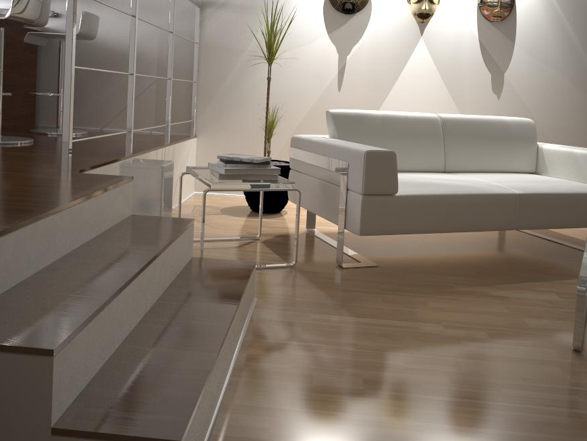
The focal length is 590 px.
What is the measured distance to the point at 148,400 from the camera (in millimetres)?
1297

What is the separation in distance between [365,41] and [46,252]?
3304 millimetres

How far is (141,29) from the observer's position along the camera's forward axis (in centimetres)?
441

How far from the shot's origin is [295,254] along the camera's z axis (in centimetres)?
283

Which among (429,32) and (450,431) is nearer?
(450,431)

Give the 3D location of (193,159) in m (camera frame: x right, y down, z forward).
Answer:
(-0.77, -0.47, 4.50)

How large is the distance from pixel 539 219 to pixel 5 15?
13.5 feet

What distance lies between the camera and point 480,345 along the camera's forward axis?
2090 mm

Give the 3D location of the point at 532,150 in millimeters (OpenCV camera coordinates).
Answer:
(1513, -446, 3769)

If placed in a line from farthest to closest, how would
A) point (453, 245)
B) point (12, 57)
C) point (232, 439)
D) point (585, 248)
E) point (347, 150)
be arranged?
1. point (12, 57)
2. point (453, 245)
3. point (347, 150)
4. point (585, 248)
5. point (232, 439)

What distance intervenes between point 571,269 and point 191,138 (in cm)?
267

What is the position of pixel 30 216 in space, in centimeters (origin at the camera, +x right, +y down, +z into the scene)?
(-68, -1, 153)

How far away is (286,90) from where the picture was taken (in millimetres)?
4445

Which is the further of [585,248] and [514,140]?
[514,140]

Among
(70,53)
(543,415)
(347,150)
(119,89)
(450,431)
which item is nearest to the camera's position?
(450,431)

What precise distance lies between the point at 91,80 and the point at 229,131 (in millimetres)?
1170

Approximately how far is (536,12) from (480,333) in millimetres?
3023

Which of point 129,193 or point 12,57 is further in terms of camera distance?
point 12,57

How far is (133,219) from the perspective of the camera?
2.24 m

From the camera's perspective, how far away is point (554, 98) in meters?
4.36

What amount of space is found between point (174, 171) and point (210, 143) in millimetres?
682

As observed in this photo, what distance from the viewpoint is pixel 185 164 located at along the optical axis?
13.9ft

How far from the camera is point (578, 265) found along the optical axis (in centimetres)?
319
